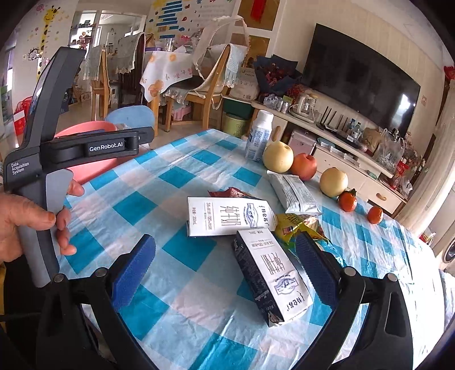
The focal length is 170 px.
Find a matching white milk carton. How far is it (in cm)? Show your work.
Location: (230, 218)
Edges: (231, 197), (231, 234)
Size in the image = 234 − 197 = 37 px
True size ≈ 5.3 cm
Depth = focal length × true size / size in the image = 170 × 5.3 / 37 = 24.4 cm
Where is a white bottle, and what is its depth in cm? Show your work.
Location: (257, 137)
Edges: (249, 132), (269, 139)
Size in the image = √((269 − 249)² + (139 − 132)²) = 21 px
True size ≈ 5.3 cm
Depth = focal length × true size / size in the image = 170 × 5.3 / 21 = 42.9 cm
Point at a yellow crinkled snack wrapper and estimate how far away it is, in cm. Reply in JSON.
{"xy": [299, 225], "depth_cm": 24.5}
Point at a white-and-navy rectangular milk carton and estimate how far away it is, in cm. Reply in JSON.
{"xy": [273, 276], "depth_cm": 17.7}
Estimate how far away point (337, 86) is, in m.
1.147
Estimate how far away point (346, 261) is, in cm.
24.7
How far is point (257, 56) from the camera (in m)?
1.263
